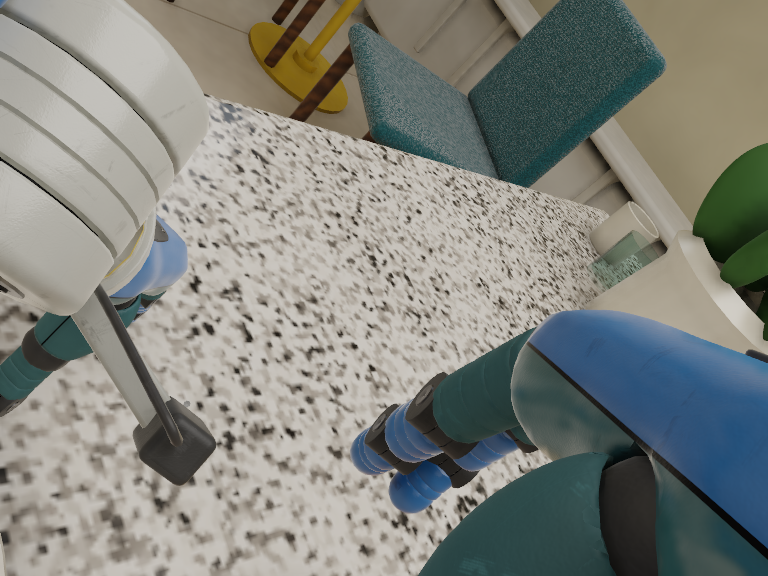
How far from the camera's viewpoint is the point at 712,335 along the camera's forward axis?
0.839 metres

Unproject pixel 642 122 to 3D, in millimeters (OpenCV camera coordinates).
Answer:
(1024, -655, 2742)

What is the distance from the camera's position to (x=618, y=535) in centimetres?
7.8

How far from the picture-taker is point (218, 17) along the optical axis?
240.7 cm

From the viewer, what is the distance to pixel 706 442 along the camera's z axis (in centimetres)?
7.4

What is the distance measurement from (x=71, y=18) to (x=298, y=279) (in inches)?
16.83

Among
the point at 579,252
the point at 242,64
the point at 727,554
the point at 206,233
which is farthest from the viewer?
the point at 242,64

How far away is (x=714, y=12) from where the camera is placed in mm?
2580

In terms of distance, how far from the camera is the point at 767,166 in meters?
0.808

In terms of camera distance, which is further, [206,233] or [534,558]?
[206,233]

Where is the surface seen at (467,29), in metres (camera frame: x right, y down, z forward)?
(0.347, -1.073, 2.873)

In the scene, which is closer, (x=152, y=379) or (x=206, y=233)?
(x=152, y=379)

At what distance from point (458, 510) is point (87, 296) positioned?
42.8 centimetres

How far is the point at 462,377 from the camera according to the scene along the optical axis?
158 mm

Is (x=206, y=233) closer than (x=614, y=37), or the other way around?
(x=206, y=233)

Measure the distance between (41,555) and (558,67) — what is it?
5.750 feet

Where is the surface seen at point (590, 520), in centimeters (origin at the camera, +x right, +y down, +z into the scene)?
(2.4, 2.7, 7.9)

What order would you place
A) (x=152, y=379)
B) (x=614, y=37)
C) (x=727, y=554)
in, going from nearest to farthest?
(x=727, y=554) → (x=152, y=379) → (x=614, y=37)

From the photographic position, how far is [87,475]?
1.202 ft

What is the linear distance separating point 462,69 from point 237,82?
103.8 cm

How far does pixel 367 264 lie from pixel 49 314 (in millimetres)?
388

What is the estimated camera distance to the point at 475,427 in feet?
0.516

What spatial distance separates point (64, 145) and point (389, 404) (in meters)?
0.436
